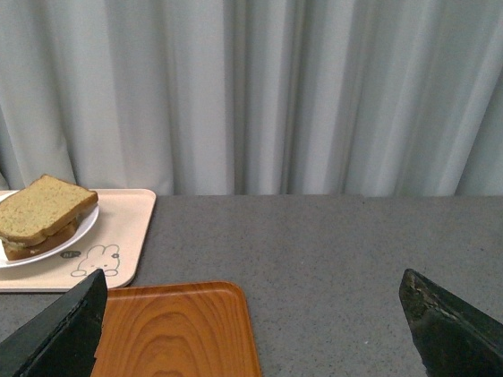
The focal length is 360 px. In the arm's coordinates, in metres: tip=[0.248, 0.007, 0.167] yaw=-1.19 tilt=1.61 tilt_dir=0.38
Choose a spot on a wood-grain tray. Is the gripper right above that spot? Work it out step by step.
Wood-grain tray: at (177, 349)
Where the gripper would land: below the picture
Gap right in the picture ~ -0.060 m
Gap up in the picture ~ 0.200 m
Picture right, in the arm's axes = (cos(yaw), sin(yaw)) = (cos(-1.19), sin(-1.19)) = (0.372, -0.928)
Picture up, in the arm's axes = (-sin(yaw), cos(yaw)) = (0.928, 0.372)
Move = gap right * picture right + gap up * picture up = -0.060 * (0.372, -0.928) + 0.200 * (0.928, 0.372) = (0.163, 0.130) m
Goal = tip + move = (0.248, 0.007) + (0.163, 0.130) = (0.411, 0.137) m
Length of the move = sqrt(0.163**2 + 0.130**2) = 0.208 m
Lined up (within 0.02 m)? 0.208 >= 0.02, so no
